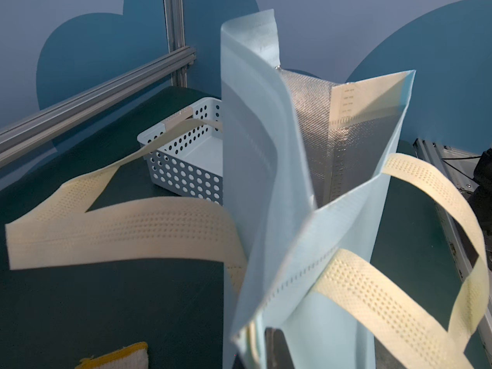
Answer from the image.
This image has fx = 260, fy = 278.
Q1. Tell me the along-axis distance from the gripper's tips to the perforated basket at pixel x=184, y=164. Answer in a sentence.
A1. The along-axis distance from the fingertips to the perforated basket at pixel x=184, y=164 works out to 11.8 inches.

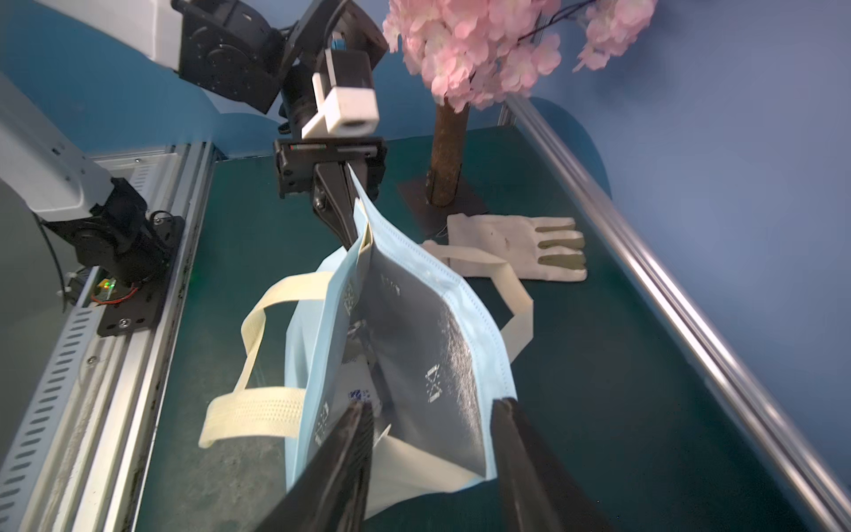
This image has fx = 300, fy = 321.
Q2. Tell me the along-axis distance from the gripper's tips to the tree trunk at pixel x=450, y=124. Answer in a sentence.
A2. The along-axis distance from the fingertips to the tree trunk at pixel x=450, y=124 works out to 17.0 inches.

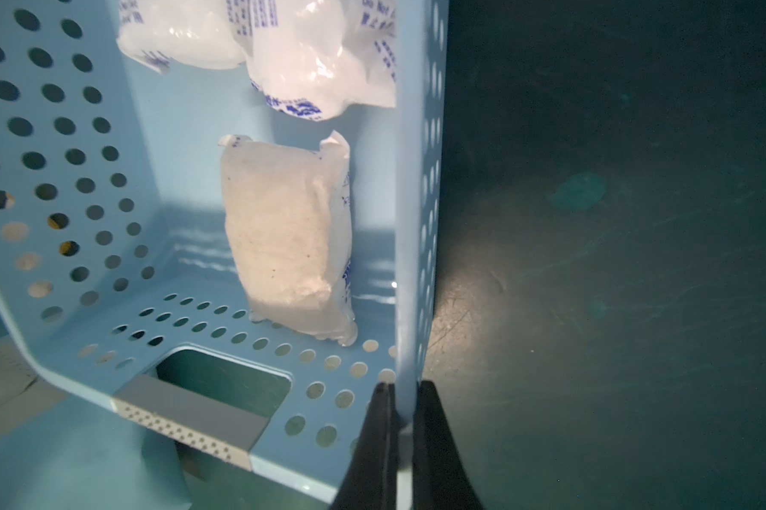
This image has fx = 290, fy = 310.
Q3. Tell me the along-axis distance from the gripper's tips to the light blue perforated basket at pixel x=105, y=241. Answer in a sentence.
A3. The along-axis distance from the fingertips to the light blue perforated basket at pixel x=105, y=241 works out to 3.3 inches.

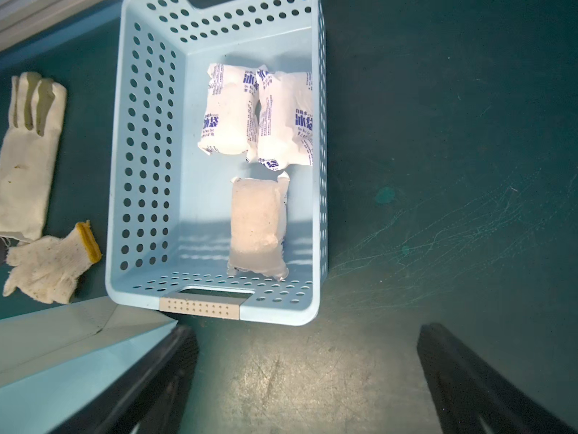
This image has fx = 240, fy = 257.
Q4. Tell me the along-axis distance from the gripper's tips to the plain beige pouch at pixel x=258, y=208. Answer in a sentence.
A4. The along-axis distance from the fingertips to the plain beige pouch at pixel x=258, y=208 works out to 6.1 inches.

